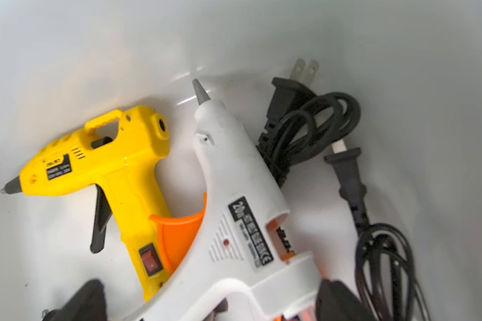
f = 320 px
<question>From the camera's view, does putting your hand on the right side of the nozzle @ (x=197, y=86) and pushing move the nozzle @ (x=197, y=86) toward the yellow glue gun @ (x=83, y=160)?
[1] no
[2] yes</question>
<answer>2</answer>
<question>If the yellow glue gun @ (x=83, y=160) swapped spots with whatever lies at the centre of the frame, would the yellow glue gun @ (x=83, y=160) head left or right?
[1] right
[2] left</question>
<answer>1</answer>
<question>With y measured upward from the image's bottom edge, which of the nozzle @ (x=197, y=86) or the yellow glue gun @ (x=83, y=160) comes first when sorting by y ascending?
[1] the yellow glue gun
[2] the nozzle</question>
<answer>1</answer>
